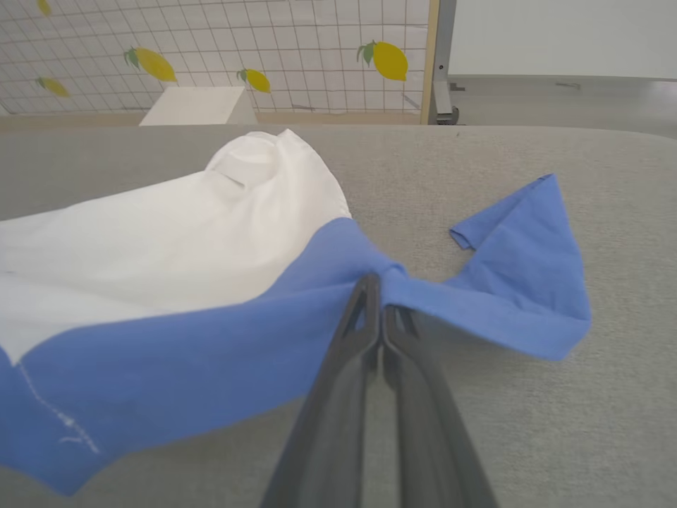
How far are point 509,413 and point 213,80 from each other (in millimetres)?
978

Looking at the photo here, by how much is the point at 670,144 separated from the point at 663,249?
0.18 m

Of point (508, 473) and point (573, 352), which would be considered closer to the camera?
point (508, 473)

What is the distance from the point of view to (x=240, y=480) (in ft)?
0.73

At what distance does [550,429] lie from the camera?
0.21 metres

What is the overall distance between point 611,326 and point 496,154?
0.20 meters

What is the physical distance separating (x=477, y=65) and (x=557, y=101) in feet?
0.92

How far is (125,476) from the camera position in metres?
0.23

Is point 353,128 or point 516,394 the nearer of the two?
point 516,394

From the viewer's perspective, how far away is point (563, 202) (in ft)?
1.03

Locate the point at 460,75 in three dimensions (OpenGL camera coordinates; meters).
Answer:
(0.355, 0.518, -0.976)

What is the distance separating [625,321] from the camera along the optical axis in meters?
0.25

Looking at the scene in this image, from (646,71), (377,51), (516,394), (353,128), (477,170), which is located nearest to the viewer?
(516,394)

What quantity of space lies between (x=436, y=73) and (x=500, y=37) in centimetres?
18.3

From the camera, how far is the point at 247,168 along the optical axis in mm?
328

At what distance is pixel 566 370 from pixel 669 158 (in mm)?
304

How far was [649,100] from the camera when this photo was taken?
3.096 ft

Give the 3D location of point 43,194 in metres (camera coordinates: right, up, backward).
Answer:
(-0.317, 0.064, -0.391)

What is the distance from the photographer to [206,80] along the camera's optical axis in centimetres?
90.6

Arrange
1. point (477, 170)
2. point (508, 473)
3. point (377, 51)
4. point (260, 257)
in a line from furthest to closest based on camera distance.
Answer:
point (377, 51), point (477, 170), point (260, 257), point (508, 473)

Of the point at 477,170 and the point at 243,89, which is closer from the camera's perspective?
the point at 477,170

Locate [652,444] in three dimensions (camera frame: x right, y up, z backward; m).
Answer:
(0.203, -0.124, -0.203)

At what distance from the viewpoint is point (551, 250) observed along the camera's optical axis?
9.94 inches
